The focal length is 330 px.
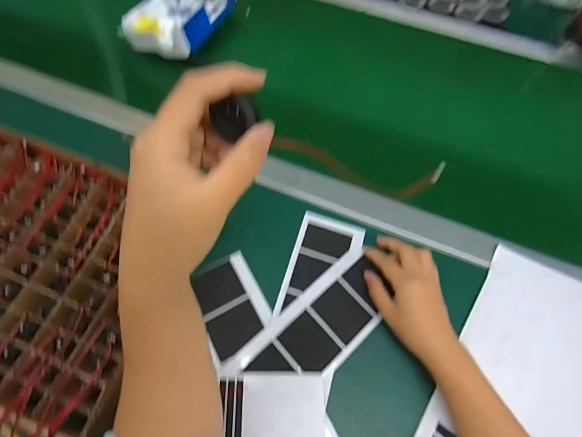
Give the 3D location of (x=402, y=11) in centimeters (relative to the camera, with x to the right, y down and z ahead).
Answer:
(21.2, -39.5, 63.2)

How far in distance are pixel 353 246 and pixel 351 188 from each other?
8.2 centimetres

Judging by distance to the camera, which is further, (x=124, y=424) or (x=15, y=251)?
(x=15, y=251)

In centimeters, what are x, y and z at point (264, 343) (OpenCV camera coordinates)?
(-3.0, 13.7, 36.1)

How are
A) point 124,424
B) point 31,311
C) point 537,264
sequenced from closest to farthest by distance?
point 124,424
point 31,311
point 537,264

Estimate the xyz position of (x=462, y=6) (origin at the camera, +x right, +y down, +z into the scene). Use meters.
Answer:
(0.335, -0.416, 0.656)

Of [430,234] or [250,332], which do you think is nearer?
[250,332]

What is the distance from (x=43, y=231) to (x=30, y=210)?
0.04m

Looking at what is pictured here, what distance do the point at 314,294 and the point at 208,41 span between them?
434mm

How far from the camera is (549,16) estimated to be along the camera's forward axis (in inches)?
26.97

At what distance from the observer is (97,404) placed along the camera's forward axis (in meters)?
0.29

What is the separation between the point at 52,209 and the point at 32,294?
0.10 metres

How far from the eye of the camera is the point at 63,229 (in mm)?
358

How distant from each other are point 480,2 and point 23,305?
903mm

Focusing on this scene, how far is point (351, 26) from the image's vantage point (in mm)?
630

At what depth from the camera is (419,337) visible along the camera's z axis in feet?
1.13

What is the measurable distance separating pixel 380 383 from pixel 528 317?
187 mm

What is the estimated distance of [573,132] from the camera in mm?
732

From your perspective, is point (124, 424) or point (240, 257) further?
point (240, 257)

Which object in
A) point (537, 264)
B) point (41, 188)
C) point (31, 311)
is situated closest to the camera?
point (31, 311)

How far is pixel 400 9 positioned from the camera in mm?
632

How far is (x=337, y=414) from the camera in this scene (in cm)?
34.5

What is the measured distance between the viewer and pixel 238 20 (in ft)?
1.81
